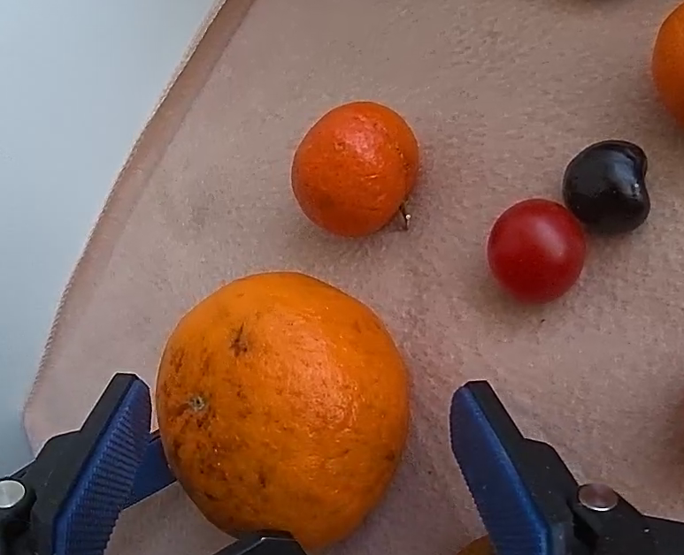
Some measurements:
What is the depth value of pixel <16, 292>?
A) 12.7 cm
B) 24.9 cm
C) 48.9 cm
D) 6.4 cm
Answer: B)
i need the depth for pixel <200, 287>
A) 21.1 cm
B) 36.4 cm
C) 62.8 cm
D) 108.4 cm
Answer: A)
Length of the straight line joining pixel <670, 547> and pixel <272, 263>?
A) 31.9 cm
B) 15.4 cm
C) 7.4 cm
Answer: B)
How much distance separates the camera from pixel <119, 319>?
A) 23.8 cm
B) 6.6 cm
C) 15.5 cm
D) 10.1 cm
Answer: A)
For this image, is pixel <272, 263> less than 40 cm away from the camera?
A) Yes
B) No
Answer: A)
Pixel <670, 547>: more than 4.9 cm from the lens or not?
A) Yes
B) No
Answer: A)
